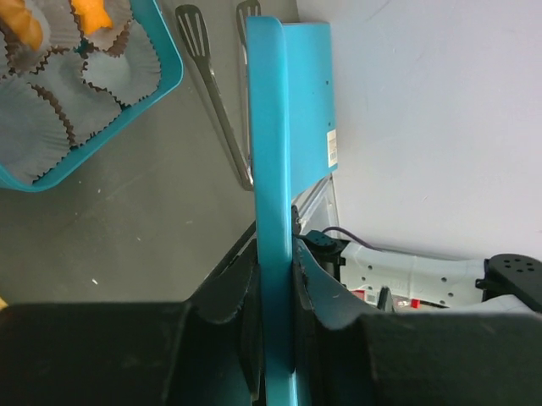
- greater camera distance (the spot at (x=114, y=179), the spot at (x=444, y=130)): The spot at (x=444, y=130).
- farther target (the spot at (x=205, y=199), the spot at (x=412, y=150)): The spot at (x=412, y=150).
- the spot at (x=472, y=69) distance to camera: 59 centimetres.
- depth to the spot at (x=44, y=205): 28 centimetres.
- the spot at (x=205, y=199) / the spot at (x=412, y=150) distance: 49 centimetres.
